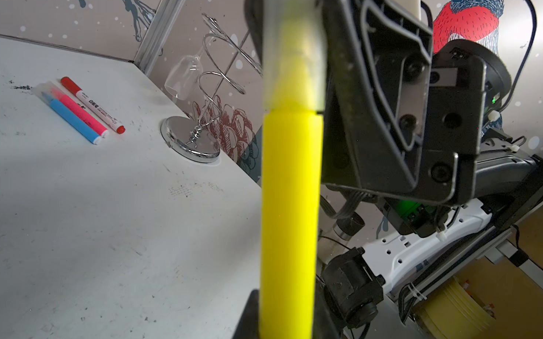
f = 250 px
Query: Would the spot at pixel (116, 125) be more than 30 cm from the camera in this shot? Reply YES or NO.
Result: YES
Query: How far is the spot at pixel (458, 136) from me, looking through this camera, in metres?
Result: Somewhere near 0.099 m.
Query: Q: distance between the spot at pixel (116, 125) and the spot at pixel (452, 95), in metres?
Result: Estimated: 0.528 m.
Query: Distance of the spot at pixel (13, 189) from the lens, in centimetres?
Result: Approximately 30.7 cm.
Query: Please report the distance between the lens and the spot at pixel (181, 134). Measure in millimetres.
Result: Around 596 mm.
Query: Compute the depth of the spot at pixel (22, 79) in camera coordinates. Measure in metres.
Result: About 0.435 m.
